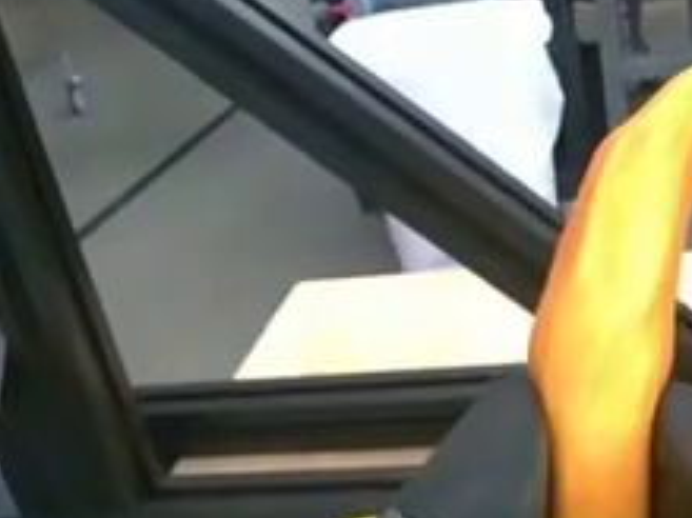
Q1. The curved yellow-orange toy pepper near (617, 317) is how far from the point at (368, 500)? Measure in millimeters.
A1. 226 millimeters

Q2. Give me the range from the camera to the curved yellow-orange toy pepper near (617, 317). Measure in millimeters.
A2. 98 millimeters

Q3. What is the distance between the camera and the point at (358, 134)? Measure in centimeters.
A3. 25.0 centimeters

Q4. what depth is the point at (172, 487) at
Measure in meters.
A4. 0.337 meters

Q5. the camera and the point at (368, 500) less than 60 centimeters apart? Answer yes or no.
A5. yes

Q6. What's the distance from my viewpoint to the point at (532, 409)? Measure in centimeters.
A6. 9.5 centimeters

